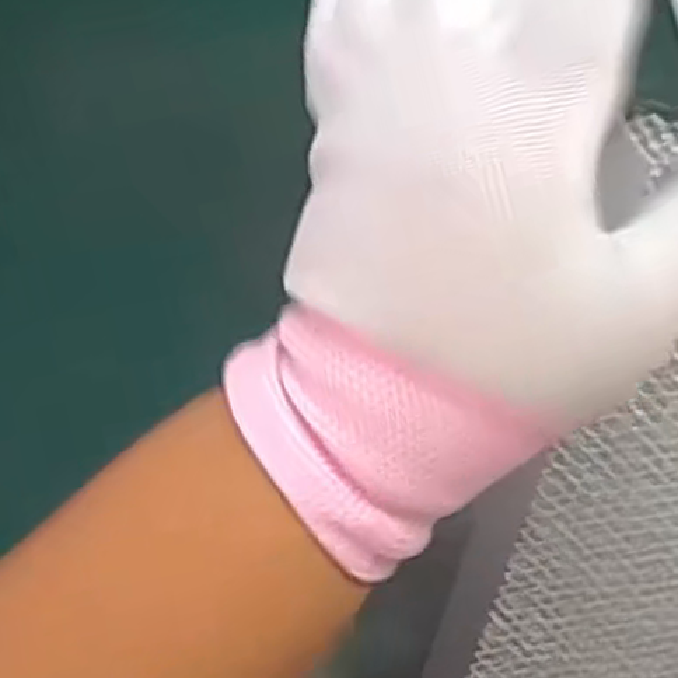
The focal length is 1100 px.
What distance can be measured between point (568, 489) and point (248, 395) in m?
0.111

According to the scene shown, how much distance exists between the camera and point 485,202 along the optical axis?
21.1 centimetres

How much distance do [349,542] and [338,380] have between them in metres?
0.035

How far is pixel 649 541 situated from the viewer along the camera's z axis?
0.310 m

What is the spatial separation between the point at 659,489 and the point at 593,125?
0.434ft

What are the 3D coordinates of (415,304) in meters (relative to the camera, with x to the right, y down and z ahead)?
(0.015, -0.007, 0.216)

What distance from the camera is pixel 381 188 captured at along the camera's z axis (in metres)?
0.220

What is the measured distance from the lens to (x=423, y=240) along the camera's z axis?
21.4cm

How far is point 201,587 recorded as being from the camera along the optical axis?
29.2 centimetres

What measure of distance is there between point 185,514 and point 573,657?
0.129m

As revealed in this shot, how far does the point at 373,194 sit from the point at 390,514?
0.068 metres

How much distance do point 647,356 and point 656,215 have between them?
30 mm

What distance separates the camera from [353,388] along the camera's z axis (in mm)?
227

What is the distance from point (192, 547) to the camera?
0.958ft

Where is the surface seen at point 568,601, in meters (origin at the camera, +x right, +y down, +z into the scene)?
(0.068, 0.078, 0.324)

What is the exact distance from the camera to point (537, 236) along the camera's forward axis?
0.212 m

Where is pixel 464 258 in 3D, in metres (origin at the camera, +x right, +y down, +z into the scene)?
(0.025, -0.016, 0.213)

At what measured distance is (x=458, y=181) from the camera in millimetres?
212
